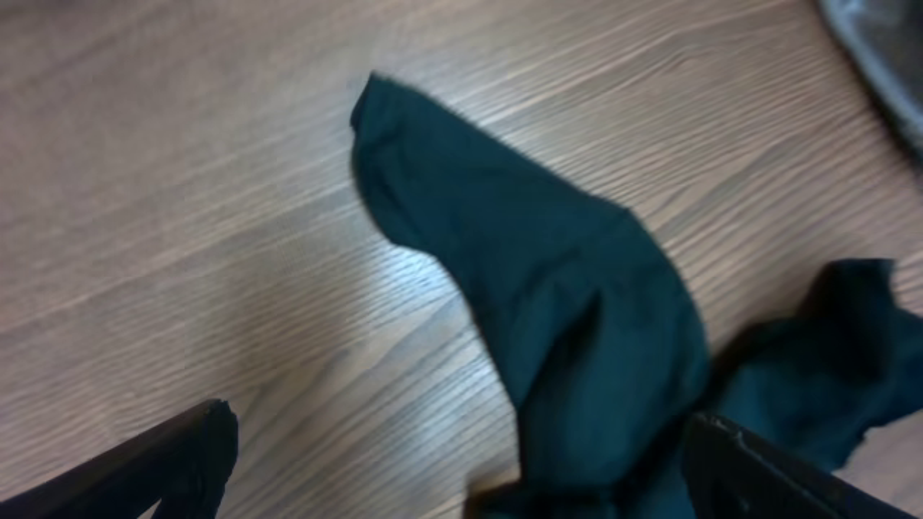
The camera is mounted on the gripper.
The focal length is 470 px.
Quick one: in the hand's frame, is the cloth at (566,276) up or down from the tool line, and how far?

0.069 meters down

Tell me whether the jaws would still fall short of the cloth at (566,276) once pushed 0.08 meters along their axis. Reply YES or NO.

YES

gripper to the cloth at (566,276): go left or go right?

right

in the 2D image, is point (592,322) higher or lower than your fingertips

higher

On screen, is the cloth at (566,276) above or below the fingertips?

above

